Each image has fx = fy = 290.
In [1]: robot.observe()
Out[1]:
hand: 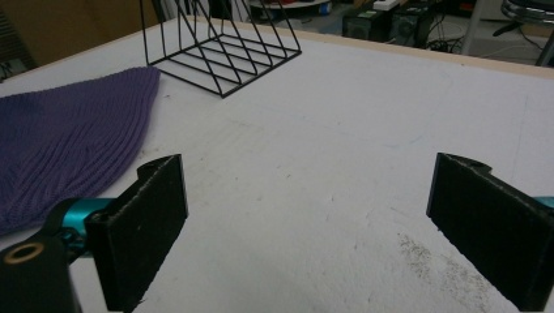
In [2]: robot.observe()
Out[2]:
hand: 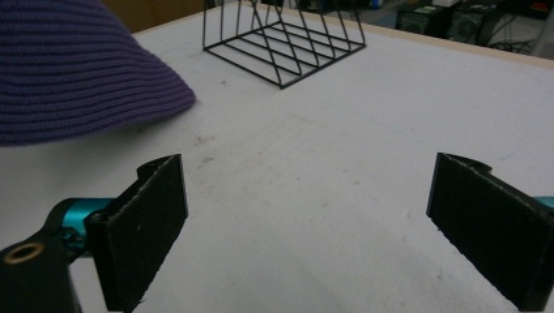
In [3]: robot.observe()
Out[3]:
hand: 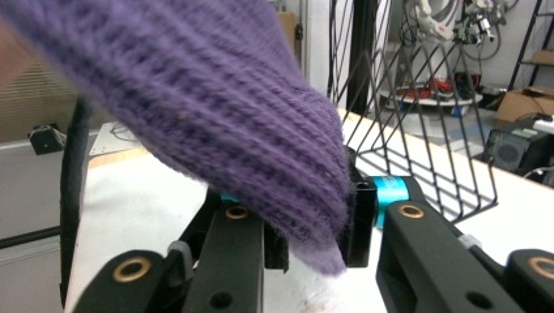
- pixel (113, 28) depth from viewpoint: 7 cm
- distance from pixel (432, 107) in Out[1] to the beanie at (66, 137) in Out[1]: 39 cm
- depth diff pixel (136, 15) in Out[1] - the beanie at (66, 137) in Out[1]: 144 cm
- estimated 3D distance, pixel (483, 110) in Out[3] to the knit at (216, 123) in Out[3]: 330 cm
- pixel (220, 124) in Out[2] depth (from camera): 29 cm
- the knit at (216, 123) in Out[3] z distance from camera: 7 cm
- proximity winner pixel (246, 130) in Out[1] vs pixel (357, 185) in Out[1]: pixel (357, 185) in Out[1]
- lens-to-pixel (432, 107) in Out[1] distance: 29 cm
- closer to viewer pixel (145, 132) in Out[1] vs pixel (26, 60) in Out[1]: pixel (145, 132) in Out[1]
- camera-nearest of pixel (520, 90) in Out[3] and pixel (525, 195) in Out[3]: pixel (525, 195) in Out[3]
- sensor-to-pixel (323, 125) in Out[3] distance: 8 cm
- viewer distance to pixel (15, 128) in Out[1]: 32 cm
